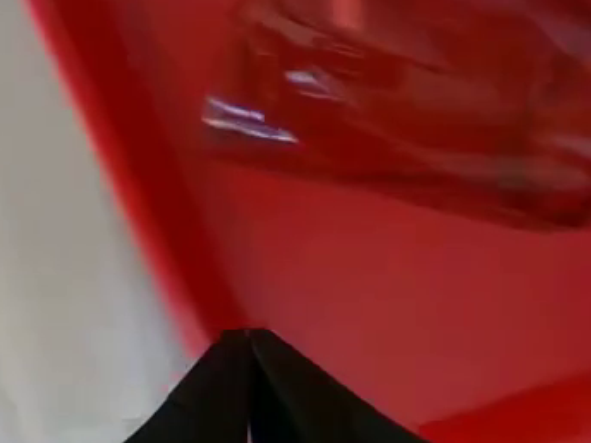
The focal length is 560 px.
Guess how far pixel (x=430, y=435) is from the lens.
That's 24.2 cm.
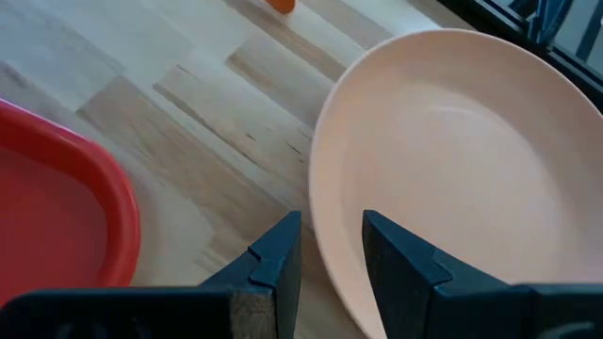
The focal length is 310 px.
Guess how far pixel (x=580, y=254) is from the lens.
That's 23.6 cm.
